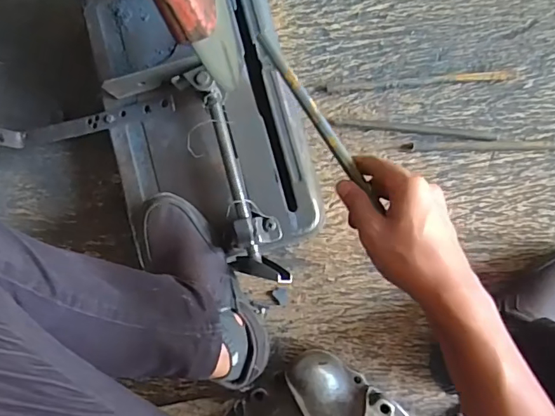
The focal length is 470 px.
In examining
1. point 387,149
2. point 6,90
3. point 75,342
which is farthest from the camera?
point 6,90

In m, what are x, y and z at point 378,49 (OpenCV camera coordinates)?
(0.146, -0.229, 0.678)

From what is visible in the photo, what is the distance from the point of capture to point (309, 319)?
26.42 inches

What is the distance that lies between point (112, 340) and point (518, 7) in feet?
2.195

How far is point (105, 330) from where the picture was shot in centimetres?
40.2

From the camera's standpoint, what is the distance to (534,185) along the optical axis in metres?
0.639

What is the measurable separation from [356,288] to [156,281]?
0.298 meters

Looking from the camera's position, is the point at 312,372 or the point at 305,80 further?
the point at 305,80

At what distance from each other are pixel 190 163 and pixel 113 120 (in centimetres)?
13.0

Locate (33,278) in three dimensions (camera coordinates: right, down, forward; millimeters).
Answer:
(-178, 52, 342)

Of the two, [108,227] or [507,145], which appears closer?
[507,145]

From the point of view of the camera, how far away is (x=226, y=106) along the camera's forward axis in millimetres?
632

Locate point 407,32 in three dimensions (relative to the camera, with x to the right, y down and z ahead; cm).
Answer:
(18.7, -25.2, 67.5)

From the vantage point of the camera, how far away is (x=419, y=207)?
33.9 centimetres

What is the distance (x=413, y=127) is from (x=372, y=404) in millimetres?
380

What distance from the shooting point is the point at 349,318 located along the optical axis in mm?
664

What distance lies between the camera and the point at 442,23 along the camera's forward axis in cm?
67.0

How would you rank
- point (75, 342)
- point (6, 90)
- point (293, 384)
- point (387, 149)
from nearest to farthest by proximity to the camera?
1. point (75, 342)
2. point (293, 384)
3. point (387, 149)
4. point (6, 90)

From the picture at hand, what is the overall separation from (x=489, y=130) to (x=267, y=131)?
12.14 inches

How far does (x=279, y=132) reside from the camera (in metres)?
0.624

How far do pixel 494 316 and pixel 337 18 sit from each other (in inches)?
20.38

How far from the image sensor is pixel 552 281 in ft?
1.848

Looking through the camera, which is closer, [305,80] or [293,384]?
[293,384]
